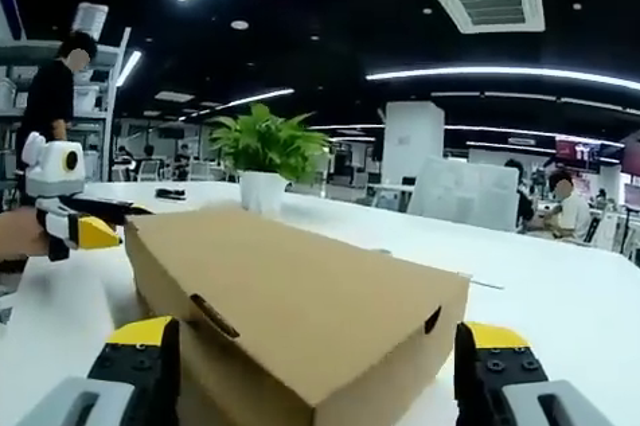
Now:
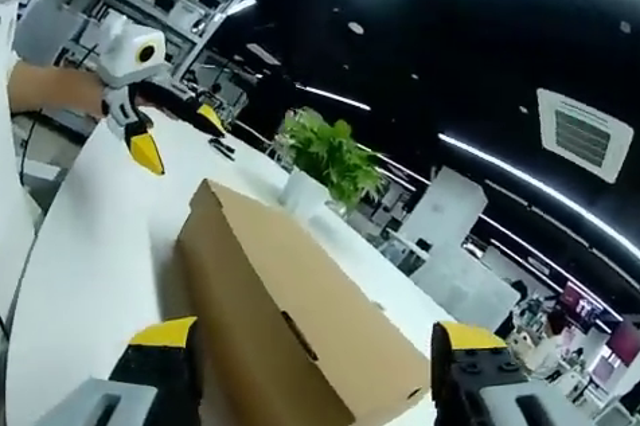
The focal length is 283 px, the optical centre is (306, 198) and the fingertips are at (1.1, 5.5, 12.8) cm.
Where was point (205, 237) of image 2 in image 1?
[150, 281]
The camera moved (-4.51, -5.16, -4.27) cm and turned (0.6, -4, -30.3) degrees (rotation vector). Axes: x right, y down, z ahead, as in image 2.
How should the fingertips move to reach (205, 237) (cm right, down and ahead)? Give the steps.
Same point in image 1: (150, 281)
Lens distortion: too large to triangulate
Depth ≈ 27.5 cm
Right of the camera ≈ -10.4 cm
Down from the camera ≈ 4.0 cm
From the fingertips = (right, down, depth) − fingertips = (-10.4, 4.0, 27.5) − (1.1, 5.5, 12.8) = (-11.5, -1.5, 14.7) cm
Between the fingers? no
